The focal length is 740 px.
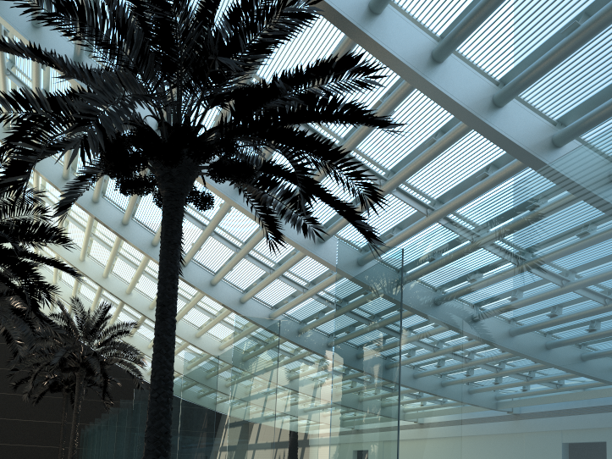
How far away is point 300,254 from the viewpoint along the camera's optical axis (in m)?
16.2

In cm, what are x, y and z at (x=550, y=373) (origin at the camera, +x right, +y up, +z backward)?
(121, -71, -363)

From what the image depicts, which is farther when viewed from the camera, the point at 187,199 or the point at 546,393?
the point at 187,199

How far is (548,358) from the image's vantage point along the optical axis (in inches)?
144

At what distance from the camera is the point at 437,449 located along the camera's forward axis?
14.7 feet

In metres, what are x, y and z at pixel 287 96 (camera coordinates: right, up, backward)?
(-0.22, 1.49, -8.86)

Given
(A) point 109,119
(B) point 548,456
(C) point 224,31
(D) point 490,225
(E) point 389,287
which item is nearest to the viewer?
(B) point 548,456

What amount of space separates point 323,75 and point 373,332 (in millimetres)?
3590

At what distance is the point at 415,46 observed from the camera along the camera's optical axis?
9.59 metres

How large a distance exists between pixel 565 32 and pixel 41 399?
3269 cm

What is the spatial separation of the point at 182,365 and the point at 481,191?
22.6 meters

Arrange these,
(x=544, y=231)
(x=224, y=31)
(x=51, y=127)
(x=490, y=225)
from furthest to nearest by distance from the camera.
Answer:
(x=224, y=31)
(x=51, y=127)
(x=490, y=225)
(x=544, y=231)

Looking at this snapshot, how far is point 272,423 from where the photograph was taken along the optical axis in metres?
7.58

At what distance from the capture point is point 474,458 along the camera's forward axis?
4084 millimetres

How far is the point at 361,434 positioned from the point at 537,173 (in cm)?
204

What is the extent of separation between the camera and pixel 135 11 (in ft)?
27.7

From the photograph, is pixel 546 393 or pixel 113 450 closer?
pixel 546 393

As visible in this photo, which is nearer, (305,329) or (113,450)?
(305,329)

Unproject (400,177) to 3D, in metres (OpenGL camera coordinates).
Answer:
(1.49, 0.78, -12.02)

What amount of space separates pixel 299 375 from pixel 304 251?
26.8ft

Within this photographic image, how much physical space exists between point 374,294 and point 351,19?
5058mm

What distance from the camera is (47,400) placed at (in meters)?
35.3

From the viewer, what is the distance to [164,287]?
26.7ft
